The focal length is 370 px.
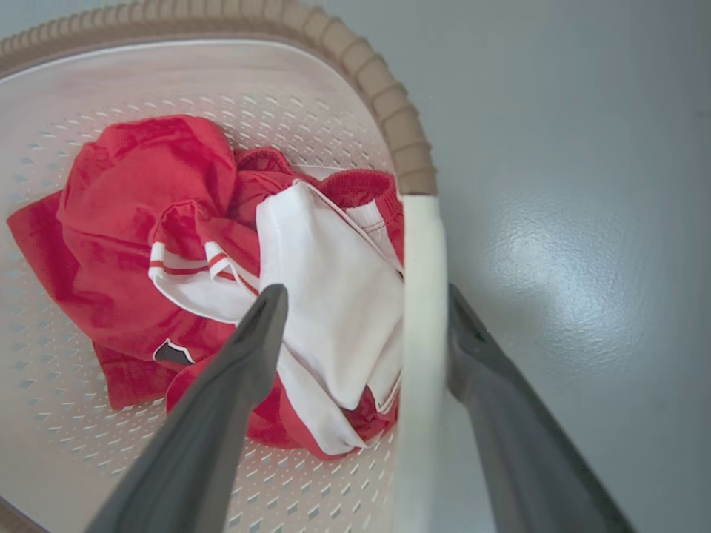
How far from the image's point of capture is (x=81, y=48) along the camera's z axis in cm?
12.7

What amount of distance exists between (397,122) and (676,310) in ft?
0.680

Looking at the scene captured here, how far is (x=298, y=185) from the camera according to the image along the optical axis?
0.168 metres

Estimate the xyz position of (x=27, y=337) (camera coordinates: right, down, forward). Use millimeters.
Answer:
(-214, 47, 224)

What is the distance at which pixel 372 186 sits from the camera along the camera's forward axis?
0.197 m

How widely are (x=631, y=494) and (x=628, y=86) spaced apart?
23.1 cm

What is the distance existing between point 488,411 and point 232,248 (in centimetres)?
13.5

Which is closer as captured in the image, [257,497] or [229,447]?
[229,447]

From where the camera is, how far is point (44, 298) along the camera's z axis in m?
0.231

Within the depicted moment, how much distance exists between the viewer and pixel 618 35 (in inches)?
8.06

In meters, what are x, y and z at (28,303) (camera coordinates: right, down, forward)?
(-0.213, 0.024, 0.224)

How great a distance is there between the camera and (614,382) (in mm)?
207

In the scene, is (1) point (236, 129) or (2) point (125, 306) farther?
(2) point (125, 306)

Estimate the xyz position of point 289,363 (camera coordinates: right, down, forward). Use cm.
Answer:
(-3.4, 5.0, 18.5)

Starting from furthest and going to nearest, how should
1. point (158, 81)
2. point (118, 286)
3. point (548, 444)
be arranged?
point (118, 286) → point (158, 81) → point (548, 444)

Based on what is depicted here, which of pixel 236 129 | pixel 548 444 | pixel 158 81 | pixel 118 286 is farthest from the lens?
pixel 118 286

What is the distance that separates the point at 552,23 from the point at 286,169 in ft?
0.598

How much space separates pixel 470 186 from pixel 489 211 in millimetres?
19

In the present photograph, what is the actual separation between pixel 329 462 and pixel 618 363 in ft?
0.569

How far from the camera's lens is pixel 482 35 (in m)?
0.227

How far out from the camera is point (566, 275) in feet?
0.690

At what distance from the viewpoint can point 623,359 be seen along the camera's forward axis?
205 mm

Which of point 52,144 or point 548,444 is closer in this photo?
point 548,444
